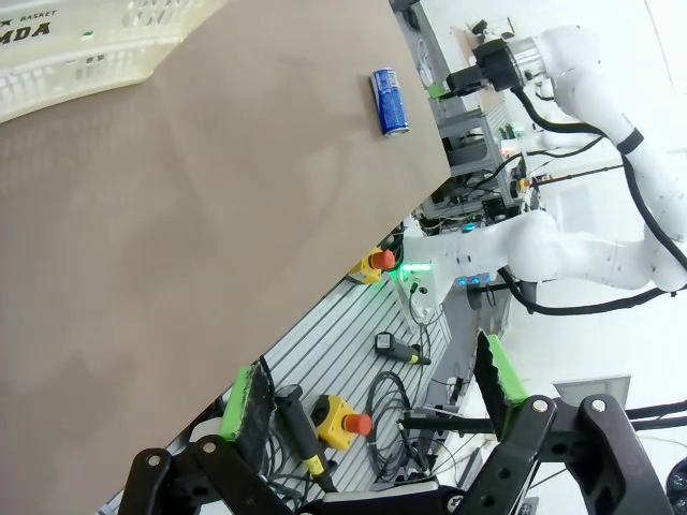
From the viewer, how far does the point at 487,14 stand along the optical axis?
11.256 ft

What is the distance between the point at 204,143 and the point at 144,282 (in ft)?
0.570

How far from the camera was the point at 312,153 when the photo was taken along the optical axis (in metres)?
0.566

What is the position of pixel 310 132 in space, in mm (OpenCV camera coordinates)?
(-51, -199, 566)

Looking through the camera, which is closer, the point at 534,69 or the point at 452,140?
the point at 534,69

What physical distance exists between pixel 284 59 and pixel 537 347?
4058 millimetres

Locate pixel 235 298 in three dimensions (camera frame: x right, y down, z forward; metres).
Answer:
(-0.122, 0.039, 0.425)

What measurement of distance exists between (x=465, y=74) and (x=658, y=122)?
4069 millimetres

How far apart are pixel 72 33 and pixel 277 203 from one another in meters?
0.336

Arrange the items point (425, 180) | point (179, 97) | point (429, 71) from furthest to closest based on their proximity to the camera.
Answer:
point (429, 71), point (425, 180), point (179, 97)

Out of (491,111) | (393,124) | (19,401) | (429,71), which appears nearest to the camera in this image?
(19,401)

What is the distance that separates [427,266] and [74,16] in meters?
0.901

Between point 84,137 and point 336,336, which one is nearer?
point 84,137

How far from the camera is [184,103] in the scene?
0.388 m

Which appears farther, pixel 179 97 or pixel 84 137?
pixel 179 97

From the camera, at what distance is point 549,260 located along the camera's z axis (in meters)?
0.753

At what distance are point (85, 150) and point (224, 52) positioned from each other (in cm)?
24.1

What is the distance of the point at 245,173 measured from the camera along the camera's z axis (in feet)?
1.494

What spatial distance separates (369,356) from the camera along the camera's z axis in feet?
2.823

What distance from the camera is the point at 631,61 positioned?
2.796 m

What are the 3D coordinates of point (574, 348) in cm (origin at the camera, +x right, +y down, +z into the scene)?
(234.2, 85.5, 341.2)

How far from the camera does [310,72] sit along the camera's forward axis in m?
0.583

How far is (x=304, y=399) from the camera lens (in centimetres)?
68.2
